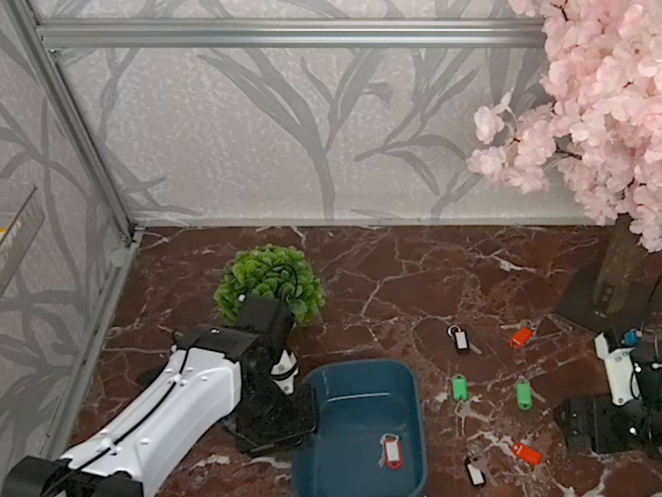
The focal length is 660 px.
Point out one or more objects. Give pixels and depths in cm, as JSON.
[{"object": "brown tree trunk", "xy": [609, 294], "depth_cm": 105.4}]
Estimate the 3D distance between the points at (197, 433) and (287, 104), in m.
0.659
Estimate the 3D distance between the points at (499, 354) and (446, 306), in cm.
13.1
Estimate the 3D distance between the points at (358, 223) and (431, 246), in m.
0.151
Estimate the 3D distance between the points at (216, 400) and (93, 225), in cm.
73.6
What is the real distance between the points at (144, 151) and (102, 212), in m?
0.150
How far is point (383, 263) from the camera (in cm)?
117.9
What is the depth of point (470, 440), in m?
0.959
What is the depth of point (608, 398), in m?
0.766
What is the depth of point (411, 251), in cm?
119.6
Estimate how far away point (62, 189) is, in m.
1.081
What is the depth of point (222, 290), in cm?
98.5
